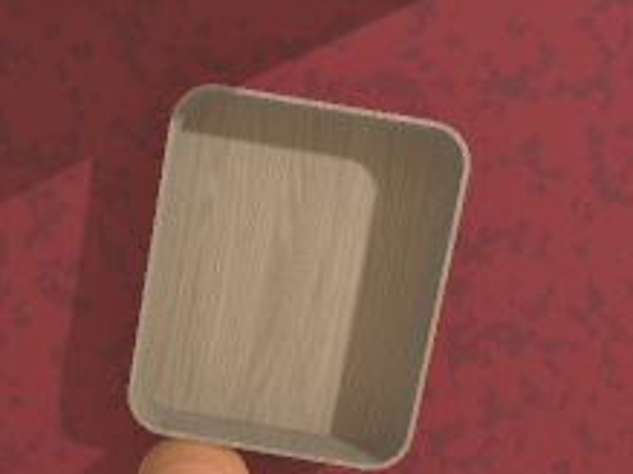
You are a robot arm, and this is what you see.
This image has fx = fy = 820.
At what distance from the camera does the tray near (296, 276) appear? 16.2 in
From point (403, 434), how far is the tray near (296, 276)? 3.7 in
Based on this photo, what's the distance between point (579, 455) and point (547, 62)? 7.8 in
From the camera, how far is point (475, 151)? 16.4 in
